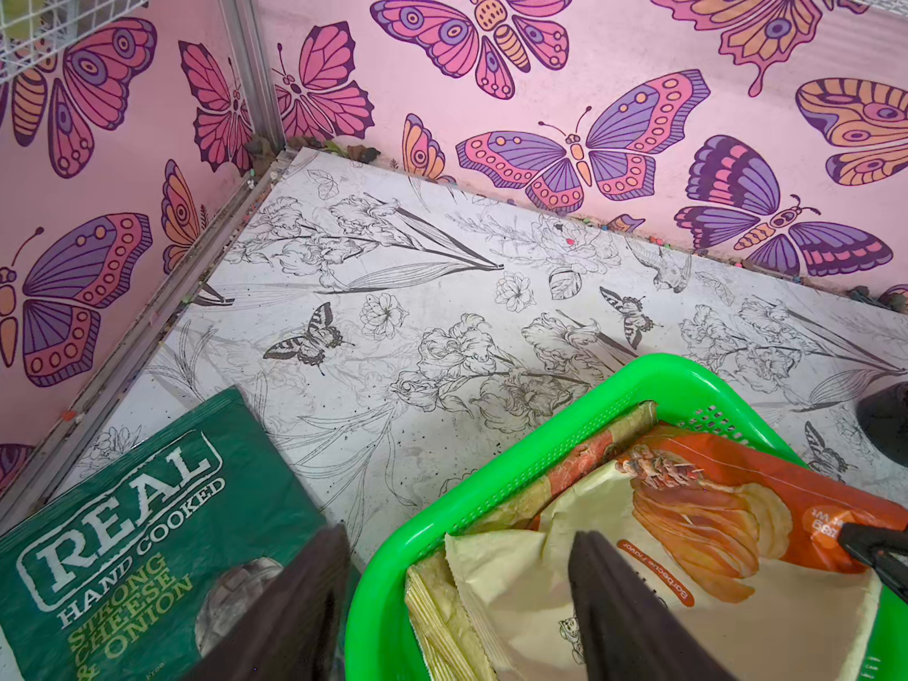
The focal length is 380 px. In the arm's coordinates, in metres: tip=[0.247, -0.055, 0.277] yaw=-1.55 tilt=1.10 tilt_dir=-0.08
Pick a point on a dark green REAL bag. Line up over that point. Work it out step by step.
Dark green REAL bag: pixel (122, 580)
Where the gripper would land: (405, 598)
Gap right in the image ≈ -0.201 m
Gap up in the image ≈ 0.013 m
Image right, in the arm's axes = (cos(yaw), sin(yaw)) = (cos(-1.55), sin(-1.55)) = (0.021, -1.000)
Image up, in the arm's axes = (-sin(yaw), cos(yaw)) = (1.000, 0.021)
Move = gap right · image right + gap up · image up = -0.201 · (0.021, -1.000) + 0.013 · (1.000, 0.021) = (0.009, 0.201) m
Target = tip + move = (0.247, -0.055) + (0.009, 0.201) = (0.256, 0.146) m
Distance to move = √(0.009² + 0.201²) = 0.201 m
Lined up before the move (within 0.02 m)? 0.201 ≥ 0.02, so no
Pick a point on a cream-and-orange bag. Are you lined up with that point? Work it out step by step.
Cream-and-orange bag: pixel (723, 521)
Where the gripper would land: (405, 598)
Gap right in the image ≈ 0.206 m
Gap up in the image ≈ 0.039 m
Image right, in the arm's axes = (cos(yaw), sin(yaw)) = (cos(-1.55), sin(-1.55)) = (0.021, -1.000)
Image up, in the arm's axes = (-sin(yaw), cos(yaw)) = (1.000, 0.021)
Move = gap right · image right + gap up · image up = 0.206 · (0.021, -1.000) + 0.039 · (1.000, 0.021) = (0.043, -0.205) m
Target = tip + move = (0.247, -0.055) + (0.043, -0.205) = (0.290, -0.260) m
Distance to move = √(0.043² + (-0.205)²) = 0.209 m
Lined up (within 0.02 m)? 0.209 ≥ 0.02, so no
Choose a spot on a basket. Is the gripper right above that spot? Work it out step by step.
Basket: pixel (693, 395)
Where the gripper would land: (405, 598)
Gap right in the image ≈ 0.252 m
Gap up in the image ≈ 0.149 m
Image right, in the arm's axes = (cos(yaw), sin(yaw)) = (cos(-1.55), sin(-1.55)) = (0.021, -1.000)
Image up, in the arm's axes = (-sin(yaw), cos(yaw)) = (1.000, 0.021)
Move = gap right · image right + gap up · image up = 0.252 · (0.021, -1.000) + 0.149 · (1.000, 0.021) = (0.154, -0.249) m
Target = tip + move = (0.247, -0.055) + (0.154, -0.249) = (0.401, -0.304) m
Distance to move = √(0.154² + (-0.249)²) = 0.293 m
Lined up (within 0.02 m)? 0.293 ≥ 0.02, so no
